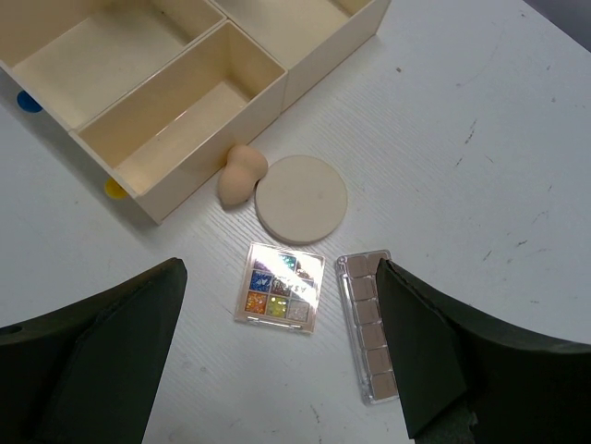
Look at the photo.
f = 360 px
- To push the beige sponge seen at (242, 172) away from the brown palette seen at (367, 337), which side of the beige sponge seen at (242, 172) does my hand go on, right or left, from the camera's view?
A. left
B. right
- B
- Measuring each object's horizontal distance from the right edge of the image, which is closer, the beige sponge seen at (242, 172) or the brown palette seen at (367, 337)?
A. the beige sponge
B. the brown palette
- B
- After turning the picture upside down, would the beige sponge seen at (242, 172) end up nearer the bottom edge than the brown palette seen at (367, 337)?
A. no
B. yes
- B
